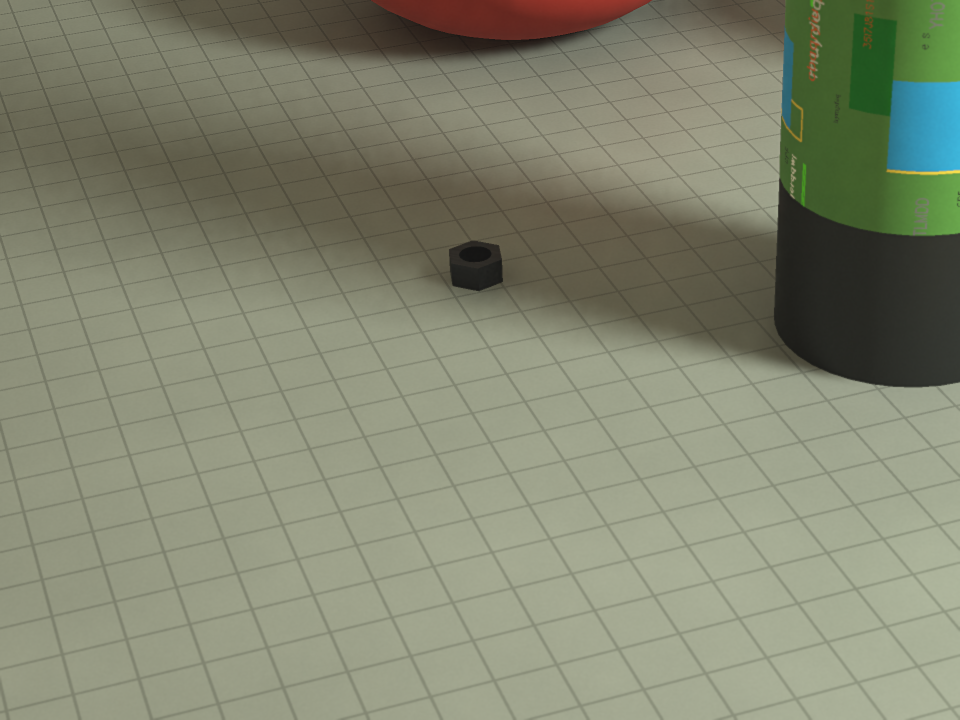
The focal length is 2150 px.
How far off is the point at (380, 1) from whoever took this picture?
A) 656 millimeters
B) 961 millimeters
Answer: A
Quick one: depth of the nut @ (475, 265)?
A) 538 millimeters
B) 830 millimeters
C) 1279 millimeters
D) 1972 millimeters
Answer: A
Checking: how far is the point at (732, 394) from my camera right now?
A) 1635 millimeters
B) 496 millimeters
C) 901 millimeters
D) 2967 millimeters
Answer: B
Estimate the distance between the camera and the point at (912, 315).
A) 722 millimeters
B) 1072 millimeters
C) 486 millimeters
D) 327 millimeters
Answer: C
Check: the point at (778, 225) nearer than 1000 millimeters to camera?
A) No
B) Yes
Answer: B
